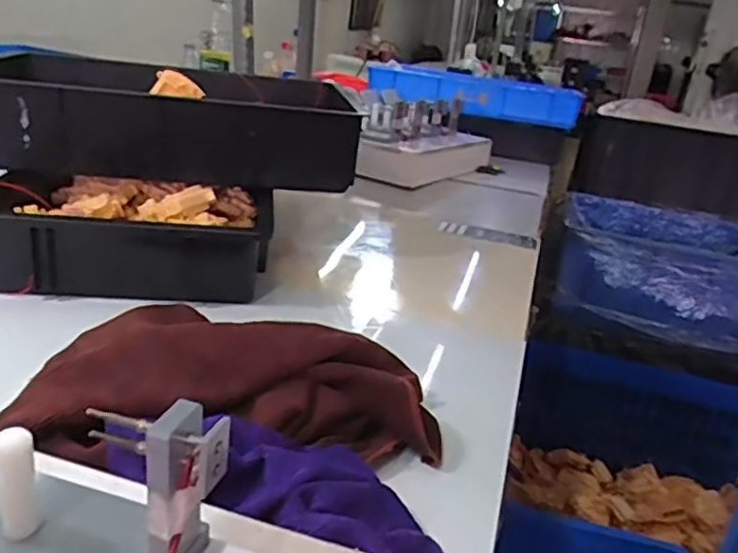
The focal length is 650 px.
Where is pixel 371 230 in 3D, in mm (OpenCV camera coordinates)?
(5, -87, 1231)

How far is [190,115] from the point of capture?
0.755 meters

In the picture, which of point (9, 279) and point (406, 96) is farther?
point (406, 96)

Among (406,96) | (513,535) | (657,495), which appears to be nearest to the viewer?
(513,535)

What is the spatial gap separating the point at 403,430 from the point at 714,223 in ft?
5.337

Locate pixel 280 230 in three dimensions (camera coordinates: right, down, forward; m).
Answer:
(-0.177, -0.092, 1.311)

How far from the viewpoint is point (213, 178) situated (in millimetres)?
794

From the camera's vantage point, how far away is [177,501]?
0.910 ft

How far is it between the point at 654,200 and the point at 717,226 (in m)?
0.605

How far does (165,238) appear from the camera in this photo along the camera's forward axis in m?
0.666

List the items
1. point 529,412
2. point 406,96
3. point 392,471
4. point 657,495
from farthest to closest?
point 406,96 > point 529,412 > point 657,495 > point 392,471

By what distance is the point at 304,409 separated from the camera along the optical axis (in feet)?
1.617

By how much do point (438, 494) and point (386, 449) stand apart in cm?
5.0

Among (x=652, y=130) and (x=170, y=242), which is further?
(x=652, y=130)

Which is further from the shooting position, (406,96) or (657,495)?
(406,96)

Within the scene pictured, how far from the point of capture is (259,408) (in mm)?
490

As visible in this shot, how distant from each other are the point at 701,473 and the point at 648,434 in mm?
150

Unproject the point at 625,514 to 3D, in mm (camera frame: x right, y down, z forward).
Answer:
(509, 473, 1287)

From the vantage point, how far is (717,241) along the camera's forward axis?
179.7cm

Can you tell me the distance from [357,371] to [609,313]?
1.106 m

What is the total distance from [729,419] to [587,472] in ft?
1.088

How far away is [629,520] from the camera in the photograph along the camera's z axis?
1.280m

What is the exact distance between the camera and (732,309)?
141.7 cm
